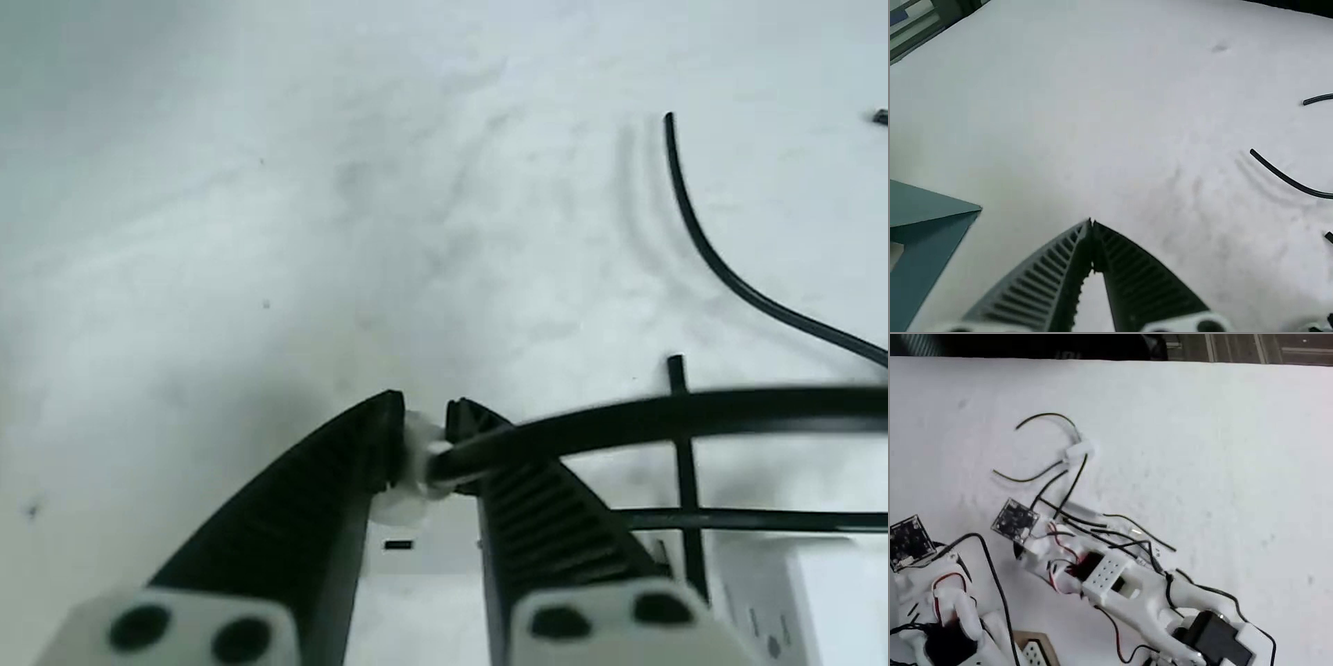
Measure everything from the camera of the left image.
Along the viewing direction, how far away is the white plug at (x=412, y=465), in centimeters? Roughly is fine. 12 centimeters
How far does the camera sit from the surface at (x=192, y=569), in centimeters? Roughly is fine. 8 centimeters
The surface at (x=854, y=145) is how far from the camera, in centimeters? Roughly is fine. 23 centimeters
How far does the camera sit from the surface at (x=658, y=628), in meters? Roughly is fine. 0.07 meters
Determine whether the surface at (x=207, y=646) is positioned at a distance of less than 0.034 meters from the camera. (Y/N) N
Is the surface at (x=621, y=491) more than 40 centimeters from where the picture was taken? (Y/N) N
